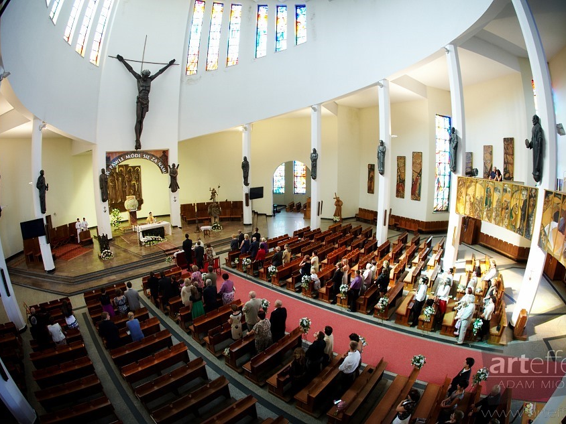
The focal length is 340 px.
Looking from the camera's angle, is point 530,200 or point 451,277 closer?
point 530,200

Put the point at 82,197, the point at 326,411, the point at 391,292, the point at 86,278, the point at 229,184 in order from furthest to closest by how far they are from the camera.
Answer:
the point at 229,184
the point at 82,197
the point at 86,278
the point at 391,292
the point at 326,411

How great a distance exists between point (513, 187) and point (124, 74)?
1579 cm

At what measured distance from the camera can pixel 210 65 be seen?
16844 millimetres

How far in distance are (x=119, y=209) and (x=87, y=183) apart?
200 centimetres

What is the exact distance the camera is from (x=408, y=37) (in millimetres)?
10913

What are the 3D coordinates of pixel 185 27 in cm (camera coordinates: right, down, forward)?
(-459, -870, 1602)

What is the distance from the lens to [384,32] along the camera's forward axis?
11.8 m

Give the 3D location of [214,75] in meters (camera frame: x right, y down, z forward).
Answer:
(-3.38, -6.75, 16.73)

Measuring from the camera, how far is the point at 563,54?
9763 mm

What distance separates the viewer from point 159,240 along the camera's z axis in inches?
574

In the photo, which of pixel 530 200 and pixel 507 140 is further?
pixel 507 140

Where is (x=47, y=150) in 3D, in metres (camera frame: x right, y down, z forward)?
(-10.43, -2.74, 15.23)

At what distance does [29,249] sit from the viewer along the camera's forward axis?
42.1 feet

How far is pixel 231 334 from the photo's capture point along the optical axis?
7173 millimetres

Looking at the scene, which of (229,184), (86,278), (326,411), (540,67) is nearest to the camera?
(326,411)

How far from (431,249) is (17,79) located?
14277mm

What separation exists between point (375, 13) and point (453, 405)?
12.4 metres

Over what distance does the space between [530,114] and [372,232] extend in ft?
25.4

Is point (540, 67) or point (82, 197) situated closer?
point (540, 67)

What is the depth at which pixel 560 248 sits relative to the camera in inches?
245

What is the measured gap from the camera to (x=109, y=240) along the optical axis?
15.3 m

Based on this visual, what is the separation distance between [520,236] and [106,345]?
44.0ft
